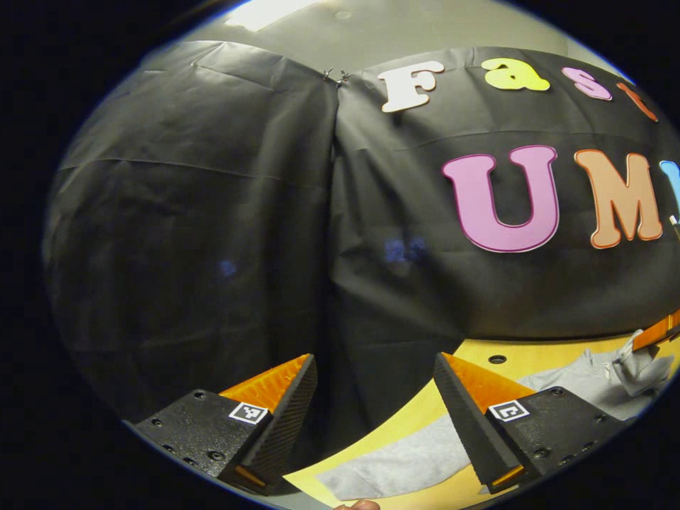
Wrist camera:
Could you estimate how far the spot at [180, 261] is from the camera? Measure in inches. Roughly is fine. 14in
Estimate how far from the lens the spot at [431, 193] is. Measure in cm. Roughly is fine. 61cm
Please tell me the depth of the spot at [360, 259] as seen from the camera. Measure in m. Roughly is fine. 0.74m
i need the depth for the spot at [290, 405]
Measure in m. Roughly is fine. 0.08m
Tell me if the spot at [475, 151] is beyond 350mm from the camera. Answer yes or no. yes
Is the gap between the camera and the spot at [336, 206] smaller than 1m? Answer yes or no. yes
